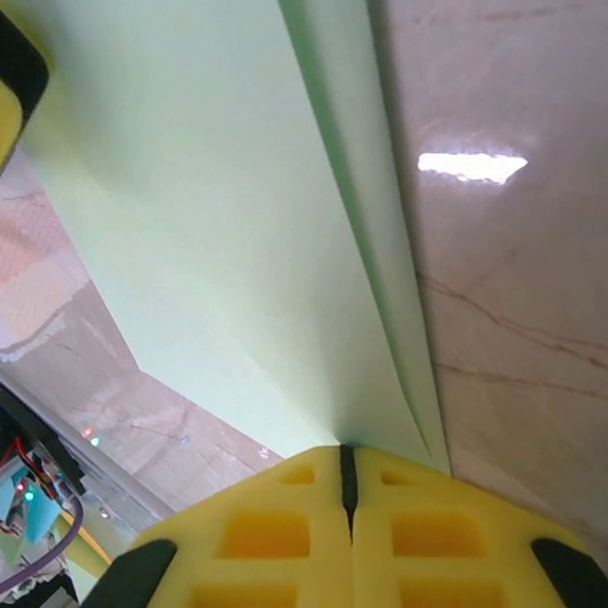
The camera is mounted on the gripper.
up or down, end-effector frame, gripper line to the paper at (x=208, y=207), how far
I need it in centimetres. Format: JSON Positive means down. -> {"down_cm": -4.5}
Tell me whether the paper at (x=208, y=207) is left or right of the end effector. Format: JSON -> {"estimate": "left"}
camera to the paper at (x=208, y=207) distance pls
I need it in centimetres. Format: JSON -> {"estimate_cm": 8.0}
